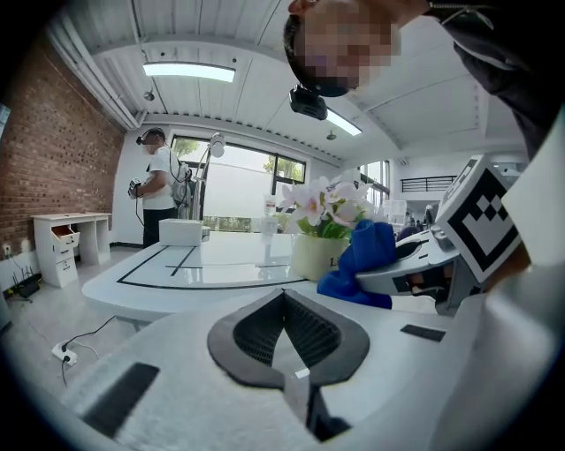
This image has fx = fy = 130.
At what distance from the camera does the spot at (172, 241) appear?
12.4 inches
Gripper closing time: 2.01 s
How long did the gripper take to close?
2.01 s
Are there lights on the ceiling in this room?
Yes, there are.
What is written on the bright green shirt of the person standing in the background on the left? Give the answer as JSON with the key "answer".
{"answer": "The shirt of the person standing on the left is white, not bright green."}
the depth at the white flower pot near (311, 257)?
8.6 inches
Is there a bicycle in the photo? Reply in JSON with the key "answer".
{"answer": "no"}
